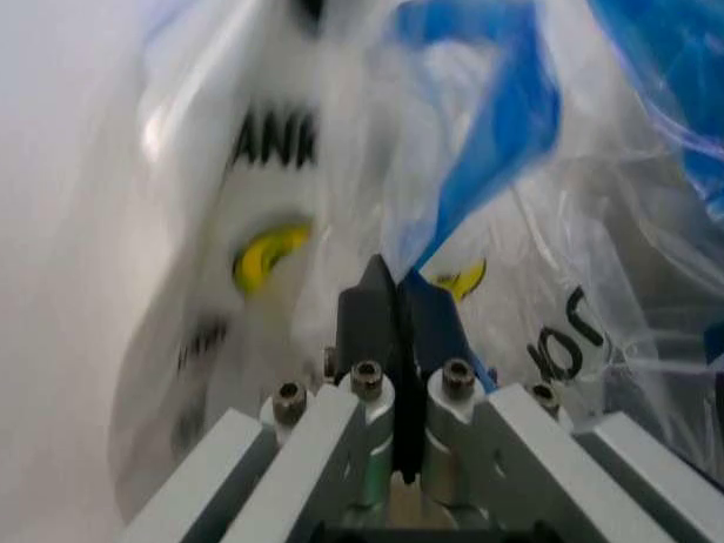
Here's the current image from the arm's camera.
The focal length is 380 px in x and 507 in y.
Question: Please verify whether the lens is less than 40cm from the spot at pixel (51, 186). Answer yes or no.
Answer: Yes.

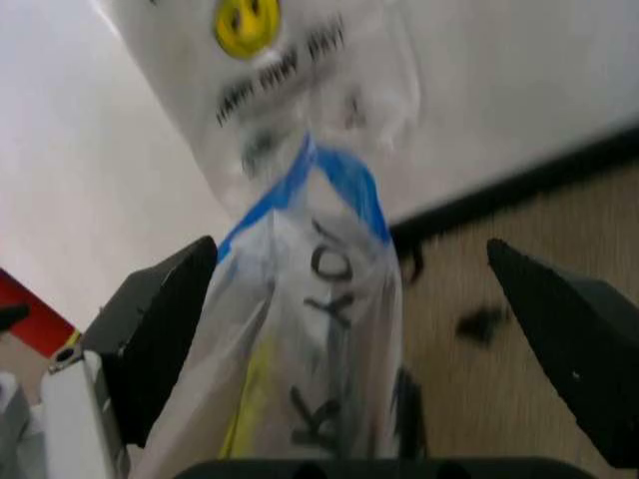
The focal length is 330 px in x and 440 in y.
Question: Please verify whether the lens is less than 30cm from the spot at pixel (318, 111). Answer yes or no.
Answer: No.

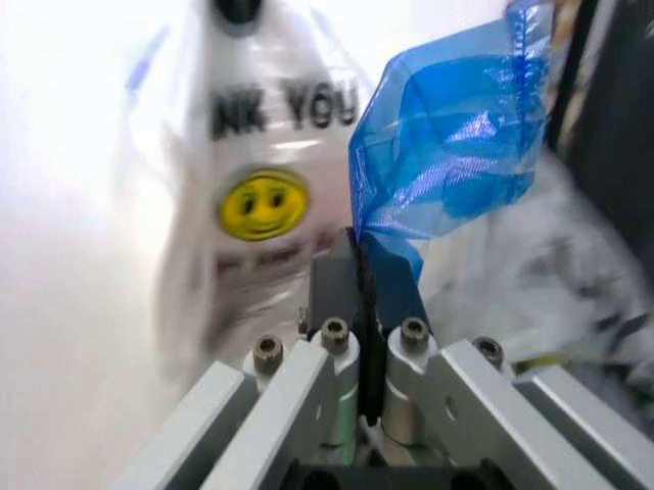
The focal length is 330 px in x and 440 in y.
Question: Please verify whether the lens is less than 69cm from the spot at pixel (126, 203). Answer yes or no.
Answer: Yes.

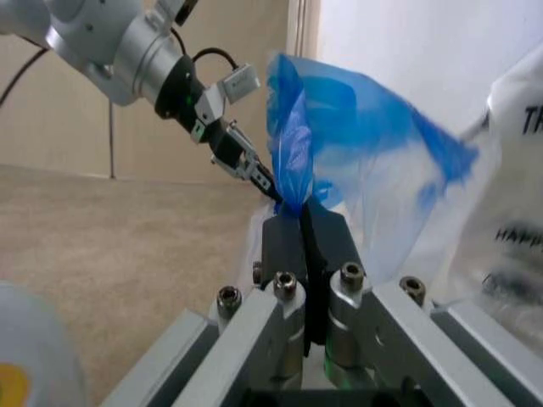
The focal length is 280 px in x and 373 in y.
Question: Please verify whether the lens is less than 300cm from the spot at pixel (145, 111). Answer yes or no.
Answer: Yes.

